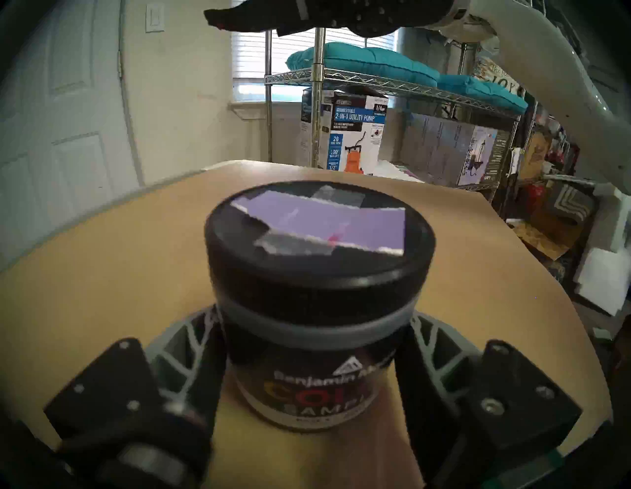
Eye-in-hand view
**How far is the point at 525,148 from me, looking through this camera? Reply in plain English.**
From the viewpoint of this photo, the point at 525,148 is 123.6cm away.

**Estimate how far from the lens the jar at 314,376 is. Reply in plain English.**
Relative to the camera, the jar at 314,376 sits at a depth of 6.8cm.

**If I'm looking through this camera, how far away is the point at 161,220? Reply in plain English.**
The point at 161,220 appears at a camera distance of 23.0cm.

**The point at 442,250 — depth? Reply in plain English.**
The camera's distance to the point at 442,250 comes out to 21.8cm.

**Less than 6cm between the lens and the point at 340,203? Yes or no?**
No.

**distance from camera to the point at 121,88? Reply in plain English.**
The range from the camera to the point at 121,88 is 71.9cm.

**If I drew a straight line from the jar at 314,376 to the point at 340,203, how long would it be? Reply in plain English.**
Measured point to point, the jar at 314,376 and the point at 340,203 are 5.9cm apart.

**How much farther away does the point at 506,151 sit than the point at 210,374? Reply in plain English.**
From the viewpoint, the point at 506,151 is farther than the point at 210,374 by approximately 106.6cm.

